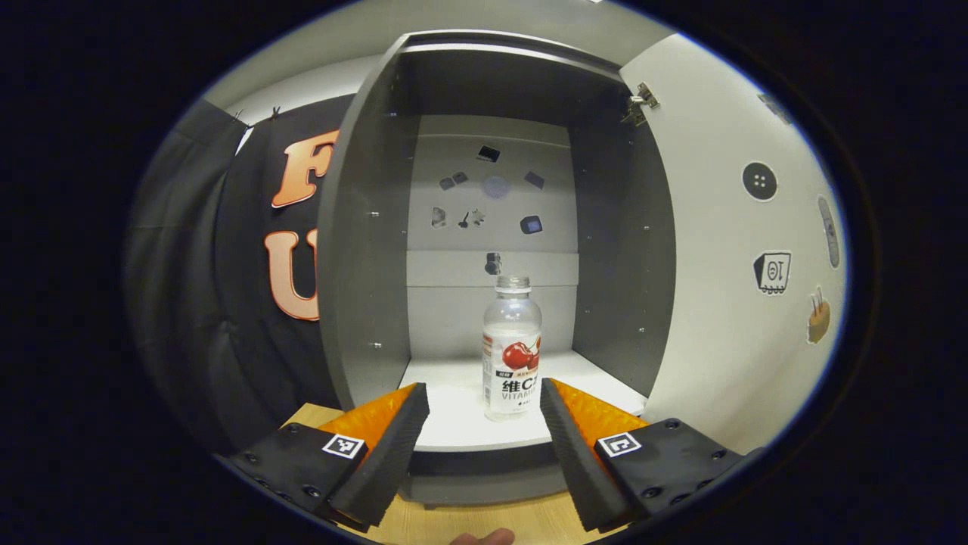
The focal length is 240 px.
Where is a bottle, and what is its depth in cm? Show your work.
Pixel: (512, 315)
Opposite edges: (482, 348), (538, 349)
Size in pixels = √((538 - 482)² + (349 - 348)²) = 56 px
Actual size ≈ 5.8 cm
Distance from the camera = focal length × actual size / size in pixels = 240 × 5.8 / 56 = 24.9 cm
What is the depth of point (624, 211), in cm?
32.7
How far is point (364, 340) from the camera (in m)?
0.215
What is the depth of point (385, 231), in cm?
29.5
